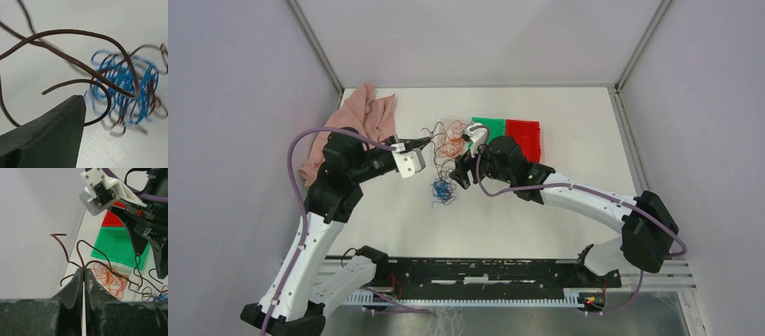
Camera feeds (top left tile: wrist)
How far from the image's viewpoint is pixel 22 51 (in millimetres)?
430

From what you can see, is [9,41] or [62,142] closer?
[62,142]

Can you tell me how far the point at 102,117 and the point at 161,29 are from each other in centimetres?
13.4

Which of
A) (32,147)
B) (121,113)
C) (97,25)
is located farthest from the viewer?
(97,25)

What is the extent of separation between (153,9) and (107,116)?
152mm

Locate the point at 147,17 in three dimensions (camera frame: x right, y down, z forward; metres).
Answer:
(0.083, -0.088, 0.365)

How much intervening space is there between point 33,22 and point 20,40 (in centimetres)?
3.1

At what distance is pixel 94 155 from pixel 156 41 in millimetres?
159

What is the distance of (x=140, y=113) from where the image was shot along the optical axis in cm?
33.7

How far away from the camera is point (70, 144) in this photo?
0.13m

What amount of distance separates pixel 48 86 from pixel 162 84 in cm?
15.3

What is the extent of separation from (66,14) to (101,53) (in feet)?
0.28

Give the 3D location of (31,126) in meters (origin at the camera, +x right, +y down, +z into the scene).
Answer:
(-0.017, 0.015, 0.107)

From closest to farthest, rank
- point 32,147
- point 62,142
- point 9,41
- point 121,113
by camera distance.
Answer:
point 32,147, point 62,142, point 121,113, point 9,41

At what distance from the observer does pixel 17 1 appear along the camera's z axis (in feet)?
1.50

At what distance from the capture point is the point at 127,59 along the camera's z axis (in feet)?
1.15

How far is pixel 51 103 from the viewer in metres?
0.39

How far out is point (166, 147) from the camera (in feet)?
1.04

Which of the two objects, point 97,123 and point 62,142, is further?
point 97,123

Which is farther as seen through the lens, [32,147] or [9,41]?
[9,41]

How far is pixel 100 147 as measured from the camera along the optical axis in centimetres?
34.8

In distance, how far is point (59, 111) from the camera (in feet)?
0.40

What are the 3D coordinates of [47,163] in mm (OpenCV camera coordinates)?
(-11, 27, 102)
